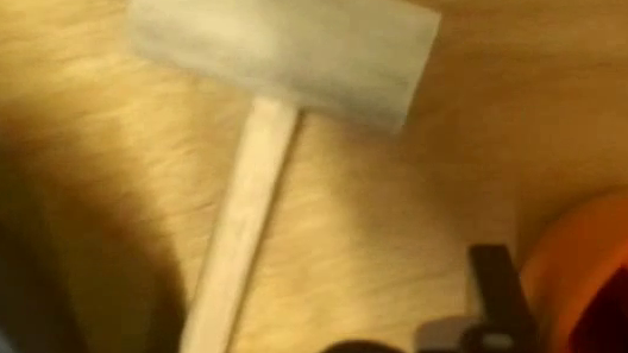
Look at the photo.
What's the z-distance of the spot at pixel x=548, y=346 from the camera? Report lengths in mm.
134 millimeters

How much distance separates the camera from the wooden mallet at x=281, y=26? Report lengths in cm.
18.4 centimeters

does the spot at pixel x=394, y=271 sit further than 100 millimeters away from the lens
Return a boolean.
true

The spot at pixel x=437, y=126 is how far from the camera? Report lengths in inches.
8.3 inches

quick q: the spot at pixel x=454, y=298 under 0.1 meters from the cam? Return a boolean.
false

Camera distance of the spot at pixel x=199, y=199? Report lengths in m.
0.225 meters

